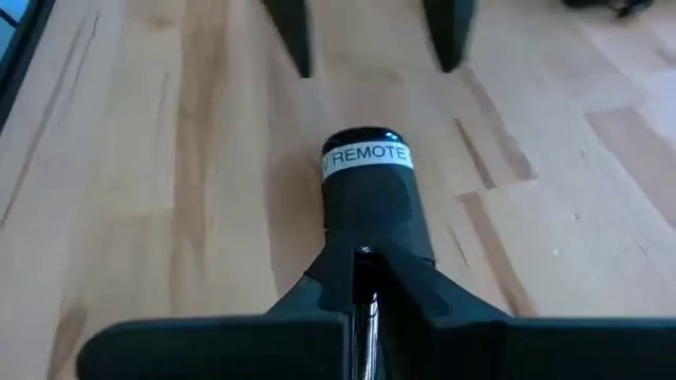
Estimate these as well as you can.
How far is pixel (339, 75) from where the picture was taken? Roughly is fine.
9 in.
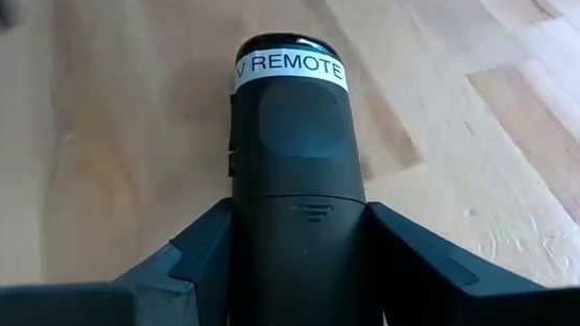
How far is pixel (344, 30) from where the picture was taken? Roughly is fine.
7 in.
